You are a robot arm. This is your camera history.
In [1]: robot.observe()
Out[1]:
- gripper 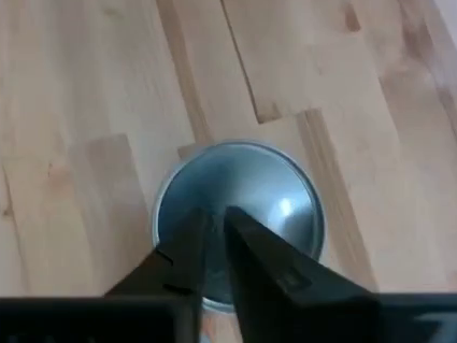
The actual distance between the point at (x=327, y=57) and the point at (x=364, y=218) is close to 11 centimeters.
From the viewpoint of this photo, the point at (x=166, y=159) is 23 centimeters away.
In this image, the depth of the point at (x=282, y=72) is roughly 24 centimeters.
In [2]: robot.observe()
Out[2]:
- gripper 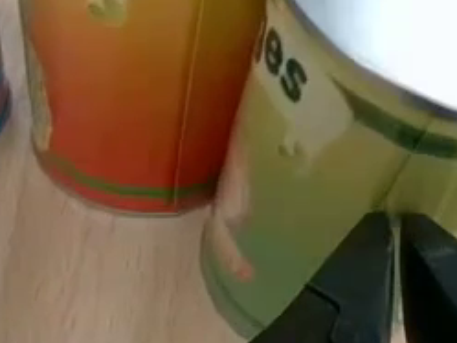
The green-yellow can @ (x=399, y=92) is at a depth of 9 centimeters.
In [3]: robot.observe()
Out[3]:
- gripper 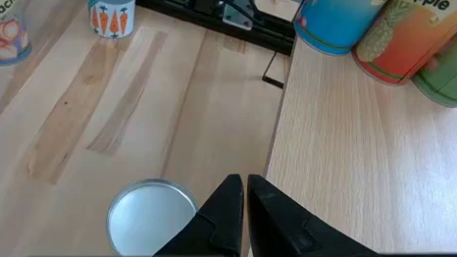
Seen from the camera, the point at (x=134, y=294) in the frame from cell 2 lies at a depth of 16 centimeters.
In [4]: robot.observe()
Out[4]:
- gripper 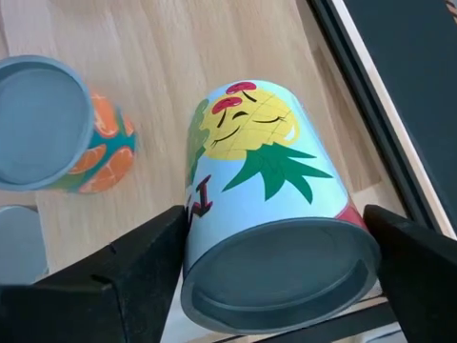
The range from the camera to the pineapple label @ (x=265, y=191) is 9 centimeters.
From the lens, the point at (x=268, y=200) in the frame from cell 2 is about 12 centimeters away.
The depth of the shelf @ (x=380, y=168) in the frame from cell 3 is 25 centimeters.
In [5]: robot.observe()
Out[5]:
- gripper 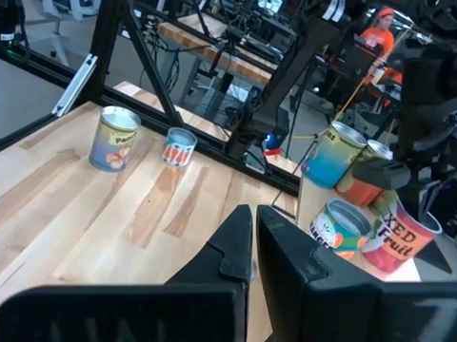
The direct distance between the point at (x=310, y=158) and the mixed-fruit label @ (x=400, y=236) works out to 21 centimeters.
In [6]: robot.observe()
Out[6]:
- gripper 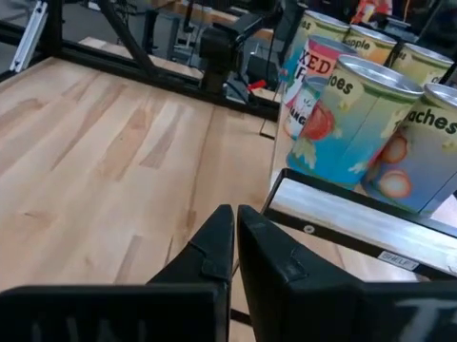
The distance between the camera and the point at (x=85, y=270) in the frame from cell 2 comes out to 17 centimeters.
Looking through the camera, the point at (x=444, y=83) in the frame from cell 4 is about 116 centimeters away.
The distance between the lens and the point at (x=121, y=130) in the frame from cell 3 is 37 centimeters.
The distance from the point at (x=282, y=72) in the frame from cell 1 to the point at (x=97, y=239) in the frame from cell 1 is 17 centimeters.
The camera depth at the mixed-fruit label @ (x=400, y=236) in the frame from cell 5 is 35 centimeters.
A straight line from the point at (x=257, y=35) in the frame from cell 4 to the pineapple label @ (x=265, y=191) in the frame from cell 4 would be 16 centimeters long.
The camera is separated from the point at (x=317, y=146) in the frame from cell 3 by 25 centimeters.
